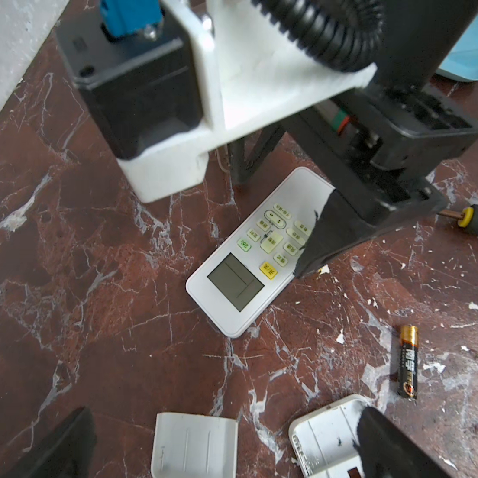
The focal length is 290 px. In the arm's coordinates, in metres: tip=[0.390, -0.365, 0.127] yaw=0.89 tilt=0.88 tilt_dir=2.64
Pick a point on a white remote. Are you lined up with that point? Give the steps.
White remote: at (246, 273)
Spot straight below the gripper: (257, 407)
Error right in the picture: about -0.002 m
Error up in the picture: about 0.083 m
Picture right, in the arm's axes = (cos(yaw), sin(yaw)) = (cos(0.89), sin(0.89)) = (0.629, 0.777)
Picture up, in the arm's axes = (-sin(yaw), cos(yaw)) = (-0.777, 0.629)
Move = error right * picture right + error up * picture up = -0.002 * (0.629, 0.777) + 0.083 * (-0.777, 0.629) = (-0.066, 0.051) m
Target = tip + move = (0.390, -0.365) + (-0.066, 0.051) = (0.324, -0.314) m
Length of the move = sqrt((-0.066)^2 + 0.051^2) = 0.083 m
Lined up (within 0.02 m)? 0.083 >= 0.02, so no
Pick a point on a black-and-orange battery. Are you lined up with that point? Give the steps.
Black-and-orange battery: at (408, 369)
Spot straight below the gripper: (257, 407)
Error right in the picture: about 0.095 m
Error up in the picture: about 0.021 m
Picture right, in the arm's axes = (cos(yaw), sin(yaw)) = (cos(0.89), sin(0.89)) = (0.629, 0.777)
Picture up, in the arm's axes = (-sin(yaw), cos(yaw)) = (-0.777, 0.629)
Move = error right * picture right + error up * picture up = 0.095 * (0.629, 0.777) + 0.021 * (-0.777, 0.629) = (0.043, 0.087) m
Target = tip + move = (0.390, -0.365) + (0.043, 0.087) = (0.433, -0.278) m
Length of the move = sqrt(0.043^2 + 0.087^2) = 0.097 m
Lined up (within 0.02 m)? 0.097 >= 0.02, so no
